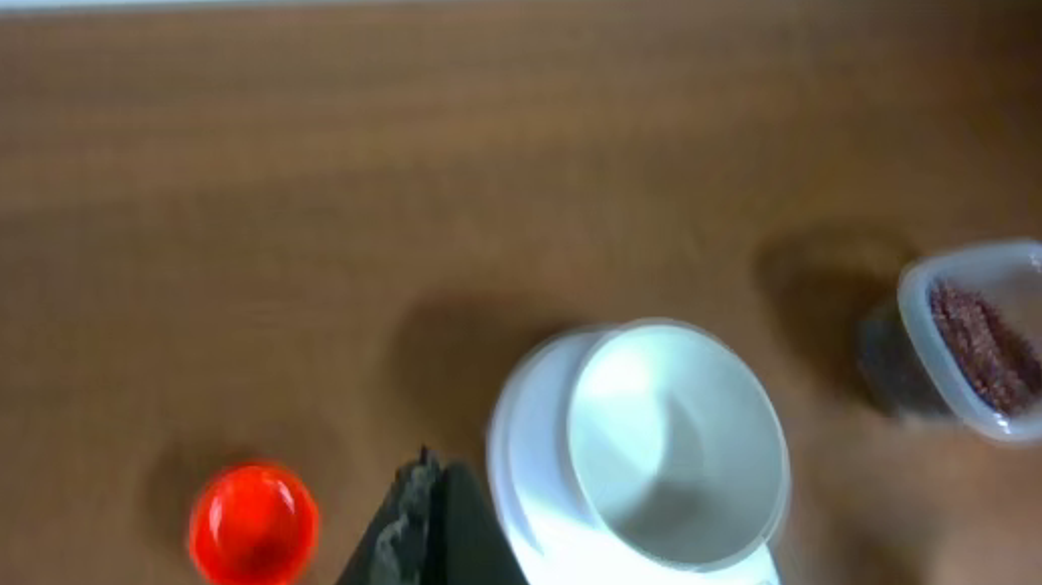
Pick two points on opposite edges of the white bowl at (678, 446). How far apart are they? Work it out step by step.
Physical size ~ 12.3 cm
Opposite edges: (625, 326), (724, 565)
Apparent size = sqrt((724 - 625)**2 + (565 - 326)**2) = 259 px
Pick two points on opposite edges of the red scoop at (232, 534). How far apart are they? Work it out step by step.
Physical size ~ 5.8 cm
Opposite edges: (191, 521), (306, 559)
Apparent size = sqrt((306 - 191)**2 + (559 - 521)**2) = 121 px
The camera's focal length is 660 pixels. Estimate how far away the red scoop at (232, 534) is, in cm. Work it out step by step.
Distance = focal length * physical size / apparent size = 660 * 5.8 / 121 = 31.6 cm
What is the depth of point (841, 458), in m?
0.44
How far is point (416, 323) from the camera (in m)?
0.40
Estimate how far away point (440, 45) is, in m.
0.50
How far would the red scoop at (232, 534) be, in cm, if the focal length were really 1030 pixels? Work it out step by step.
Distance = focal length * physical size / apparent size = 1030 * 5.8 / 121 = 49.4 cm
